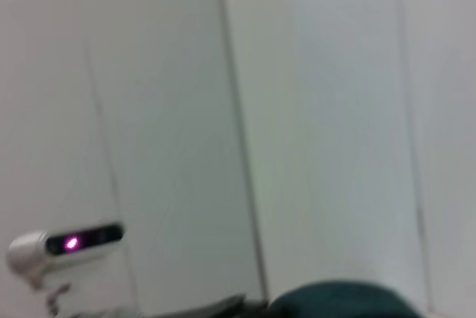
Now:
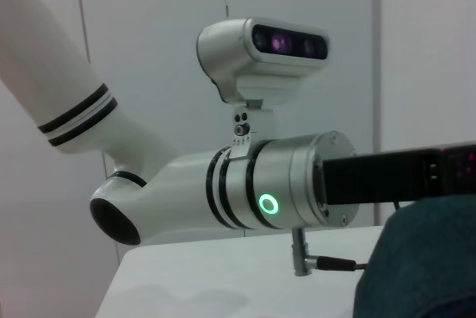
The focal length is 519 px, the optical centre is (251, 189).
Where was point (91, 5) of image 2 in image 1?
out of view
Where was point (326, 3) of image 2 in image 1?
[187, 112]
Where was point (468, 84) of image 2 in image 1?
[306, 182]
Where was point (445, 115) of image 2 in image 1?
[296, 206]
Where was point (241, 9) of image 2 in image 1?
[110, 125]
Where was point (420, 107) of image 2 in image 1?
[277, 198]
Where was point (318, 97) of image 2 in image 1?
[193, 194]
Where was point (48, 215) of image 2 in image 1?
out of view
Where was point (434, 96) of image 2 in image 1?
[285, 190]
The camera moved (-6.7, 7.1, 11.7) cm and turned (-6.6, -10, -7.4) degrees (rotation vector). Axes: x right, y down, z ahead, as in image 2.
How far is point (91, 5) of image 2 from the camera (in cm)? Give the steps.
Match in image 1: out of view, so can't triangulate
Depth ≈ 116.0 cm
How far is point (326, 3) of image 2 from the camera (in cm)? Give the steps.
Match in image 1: (187, 112)
Lens distortion: small
With the camera's turn undone = (187, 112) rotated by (6.6, 10, 7.4) degrees = (292, 48)
Parallax in y = 48 - 3 = 45 px
Pixels from centre = 48 - 189 = -141 px
Depth = (focal length * move down - pixels from centre * move ahead) / parallax = (519 * 7.1 - (-141) * 11.7) / 45 = (3684.9 - (-1649.7)) / 45 = 5334.6 / 45 = 118.5 cm
